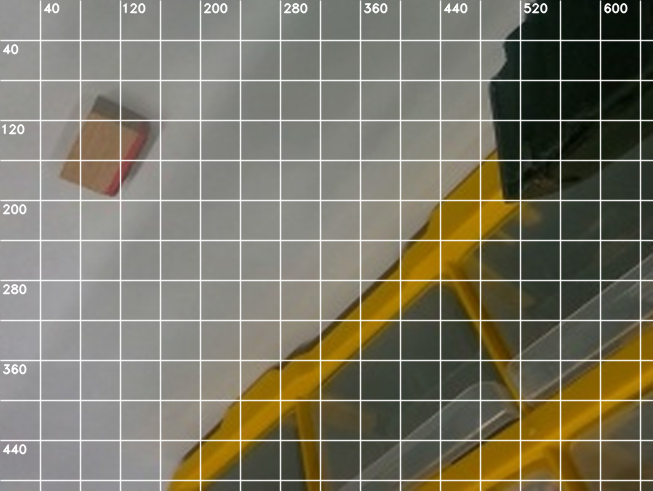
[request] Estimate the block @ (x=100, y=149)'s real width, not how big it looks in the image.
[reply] In reality, the block @ (x=100, y=149) is 27 mm wide.
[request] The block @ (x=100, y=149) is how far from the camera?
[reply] From the viewpoint of this photo, the block @ (x=100, y=149) is 215 mm away.
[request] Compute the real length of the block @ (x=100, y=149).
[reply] Tip to tip, the block @ (x=100, y=149) measures about 38 mm.
